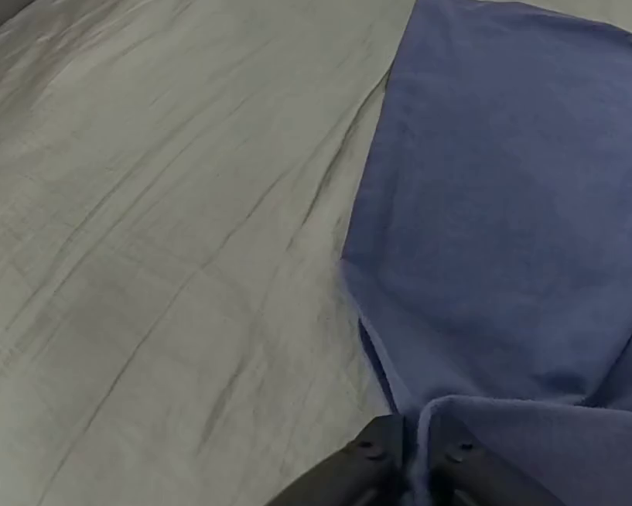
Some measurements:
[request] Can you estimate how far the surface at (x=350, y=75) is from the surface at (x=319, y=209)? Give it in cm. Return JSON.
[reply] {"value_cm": 12.9}
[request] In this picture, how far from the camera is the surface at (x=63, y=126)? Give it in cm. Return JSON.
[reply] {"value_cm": 30.5}
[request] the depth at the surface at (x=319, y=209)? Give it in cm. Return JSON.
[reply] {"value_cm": 23.7}
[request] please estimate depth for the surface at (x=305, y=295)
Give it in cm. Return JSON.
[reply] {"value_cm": 20.9}
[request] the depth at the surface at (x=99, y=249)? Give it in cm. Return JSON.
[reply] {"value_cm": 23.6}
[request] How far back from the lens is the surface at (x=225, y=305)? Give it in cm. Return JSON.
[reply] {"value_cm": 21.0}
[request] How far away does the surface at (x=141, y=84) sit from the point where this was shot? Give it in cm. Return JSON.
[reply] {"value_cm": 32.4}
